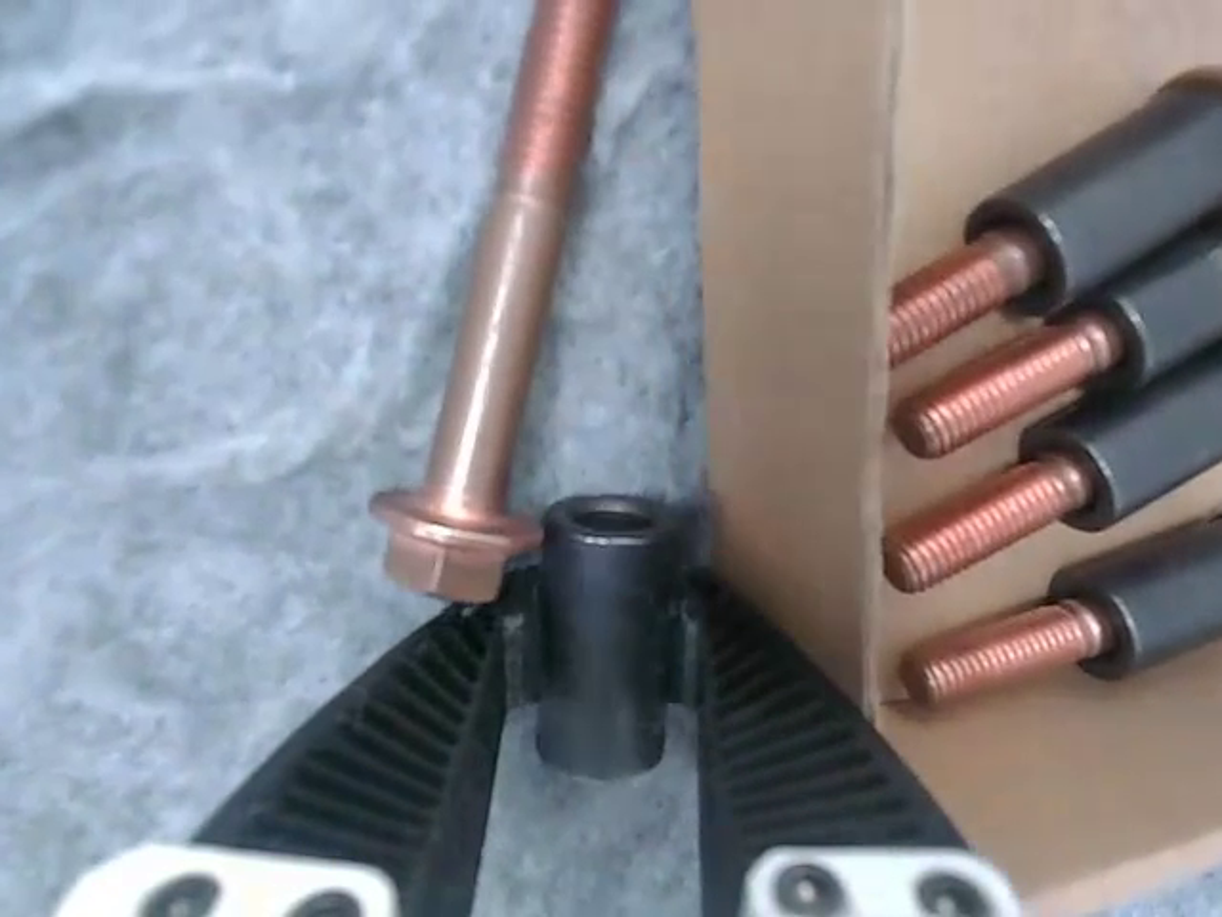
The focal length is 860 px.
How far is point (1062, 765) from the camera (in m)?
0.140
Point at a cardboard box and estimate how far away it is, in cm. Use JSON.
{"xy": [793, 325], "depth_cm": 10.1}
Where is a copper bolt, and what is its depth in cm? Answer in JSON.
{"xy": [501, 325], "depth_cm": 10.6}
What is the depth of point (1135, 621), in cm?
14.6
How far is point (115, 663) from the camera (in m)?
0.109
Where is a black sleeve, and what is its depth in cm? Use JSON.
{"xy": [608, 669], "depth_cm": 11.5}
